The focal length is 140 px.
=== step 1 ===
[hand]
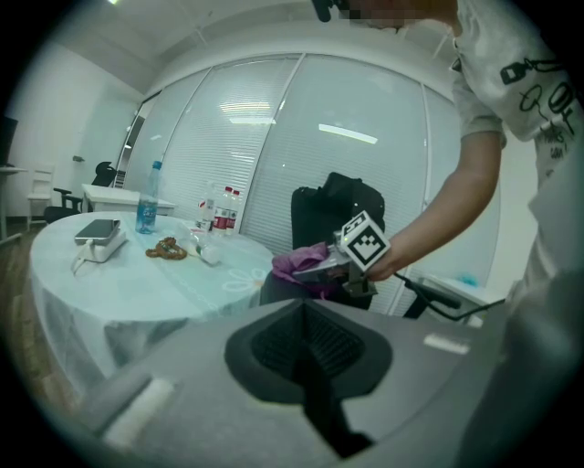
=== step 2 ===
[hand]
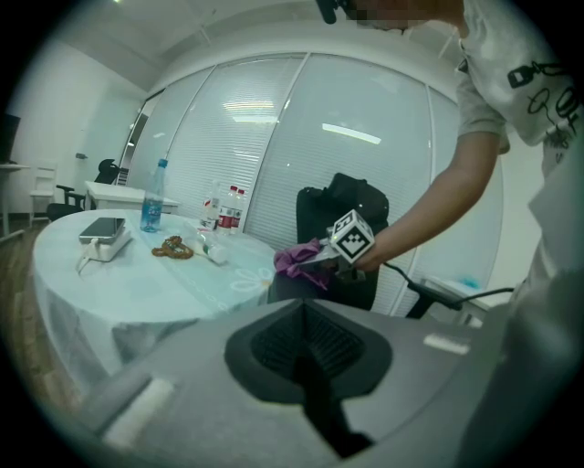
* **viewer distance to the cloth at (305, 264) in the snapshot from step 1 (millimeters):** 278
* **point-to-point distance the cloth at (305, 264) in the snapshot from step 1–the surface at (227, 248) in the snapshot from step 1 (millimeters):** 334
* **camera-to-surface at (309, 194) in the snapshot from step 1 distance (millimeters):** 590
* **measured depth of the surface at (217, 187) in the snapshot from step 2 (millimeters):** 571
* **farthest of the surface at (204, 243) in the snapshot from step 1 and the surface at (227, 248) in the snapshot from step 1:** surface at (227, 248) in the snapshot from step 1
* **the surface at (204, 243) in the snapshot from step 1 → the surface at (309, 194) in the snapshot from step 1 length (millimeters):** 451
